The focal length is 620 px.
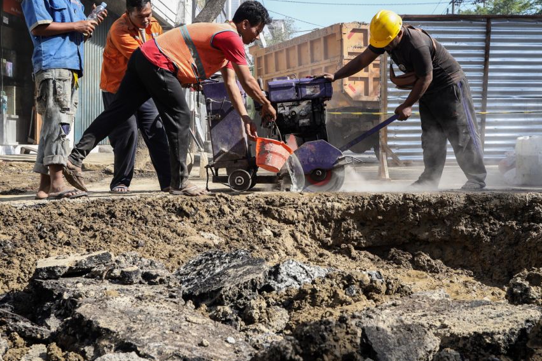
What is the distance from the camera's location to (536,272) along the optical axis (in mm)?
3753

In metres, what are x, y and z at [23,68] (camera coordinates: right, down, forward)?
(-4.78, -2.16, 12.06)

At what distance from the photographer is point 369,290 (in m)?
3.50

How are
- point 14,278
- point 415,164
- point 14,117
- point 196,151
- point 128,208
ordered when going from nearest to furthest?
point 14,278, point 128,208, point 415,164, point 14,117, point 196,151

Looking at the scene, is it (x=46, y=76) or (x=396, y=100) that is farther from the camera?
(x=396, y=100)

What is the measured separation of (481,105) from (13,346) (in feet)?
28.4

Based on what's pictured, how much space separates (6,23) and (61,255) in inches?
348

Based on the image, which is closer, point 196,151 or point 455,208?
point 455,208

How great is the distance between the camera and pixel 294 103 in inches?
223

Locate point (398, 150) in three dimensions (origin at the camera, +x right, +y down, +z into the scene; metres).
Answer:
(2.02, -0.48, 9.77)

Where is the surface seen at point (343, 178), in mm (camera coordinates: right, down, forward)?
(666, -21, 5697)

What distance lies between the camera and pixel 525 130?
32.8 feet

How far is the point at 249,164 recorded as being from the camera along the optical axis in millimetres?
5391

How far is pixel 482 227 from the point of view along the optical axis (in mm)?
4621

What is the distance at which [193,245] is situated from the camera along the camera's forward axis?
424 cm

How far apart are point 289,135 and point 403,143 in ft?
14.6

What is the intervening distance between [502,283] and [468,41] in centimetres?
647

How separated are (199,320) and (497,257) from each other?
2.55 meters

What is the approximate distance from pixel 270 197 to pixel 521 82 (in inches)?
272

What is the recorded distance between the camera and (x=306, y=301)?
3311 millimetres

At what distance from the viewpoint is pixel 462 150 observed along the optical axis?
5961mm

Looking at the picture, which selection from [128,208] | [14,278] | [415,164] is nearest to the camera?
[14,278]

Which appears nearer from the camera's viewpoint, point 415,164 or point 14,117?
point 415,164
